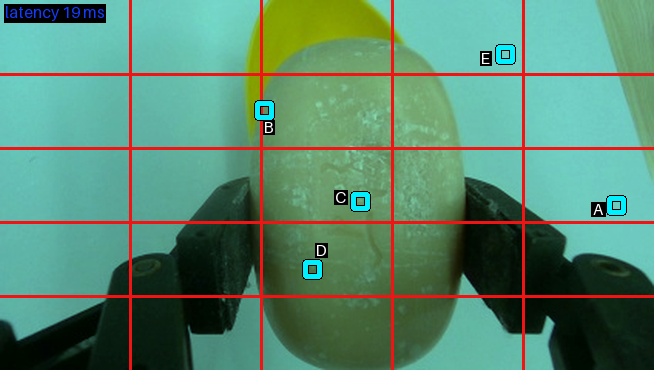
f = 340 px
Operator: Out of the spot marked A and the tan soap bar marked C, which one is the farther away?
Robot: the spot marked A
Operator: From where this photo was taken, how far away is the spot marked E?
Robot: 214 mm
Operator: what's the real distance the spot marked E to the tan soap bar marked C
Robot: 199 mm
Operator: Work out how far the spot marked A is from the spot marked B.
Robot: 241 mm
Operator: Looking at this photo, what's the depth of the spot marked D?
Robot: 73 mm
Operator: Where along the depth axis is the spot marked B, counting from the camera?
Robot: 81 mm
